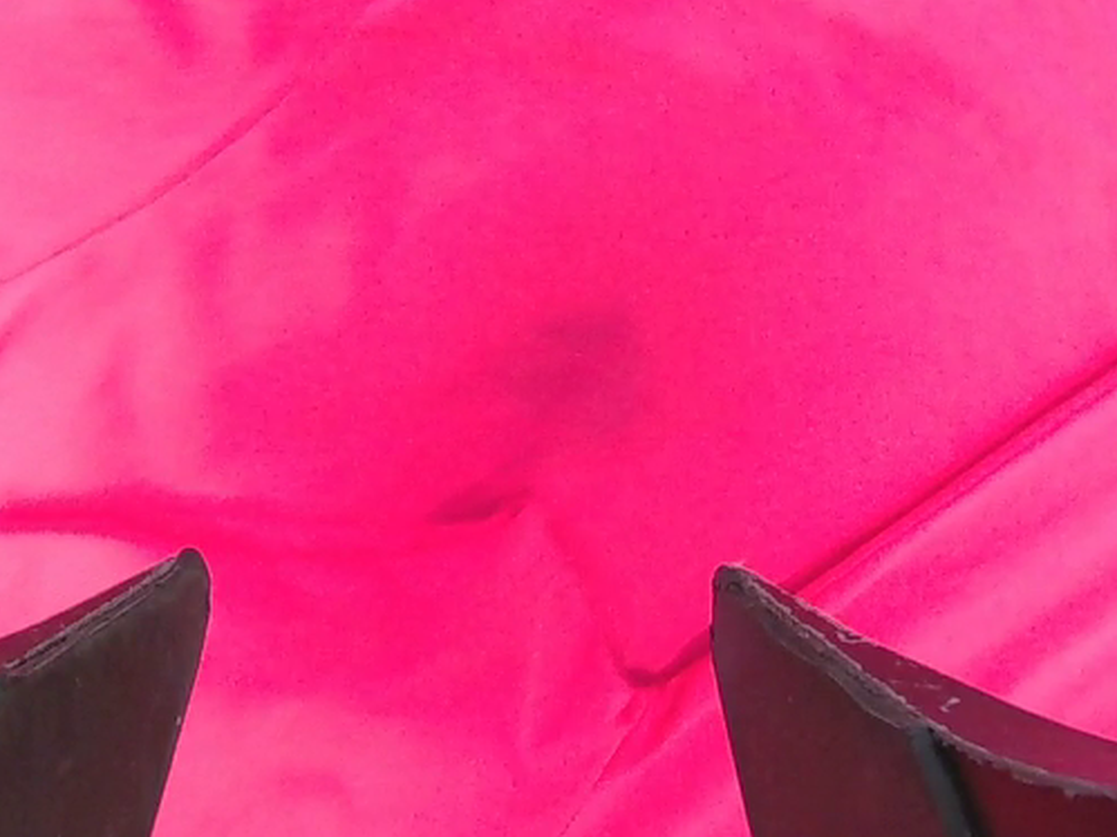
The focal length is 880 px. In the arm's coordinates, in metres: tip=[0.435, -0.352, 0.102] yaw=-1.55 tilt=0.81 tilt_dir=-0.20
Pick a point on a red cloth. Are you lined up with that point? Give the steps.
Red cloth: at (491, 287)
Going straight down, the gripper lands at: (402, 515)
Error right in the picture ~ 0.022 m
Error up in the picture ~ 0.060 m
Picture right, in the arm's axes = (cos(yaw), sin(yaw)) = (cos(-1.55), sin(-1.55)) = (0.021, -1.000)
Picture up, in the arm's axes = (-sin(yaw), cos(yaw)) = (1.000, 0.021)
Move = error right * picture right + error up * picture up = 0.022 * (0.021, -1.000) + 0.060 * (1.000, 0.021) = (0.060, -0.021) m
New position = tip + move = (0.435, -0.352) + (0.060, -0.021) = (0.495, -0.373) m
Length of the move = sqrt(0.060**2 + (-0.021)**2) = 0.064 m
Lined up (within 0.02 m)? 0.064 >= 0.02, so no
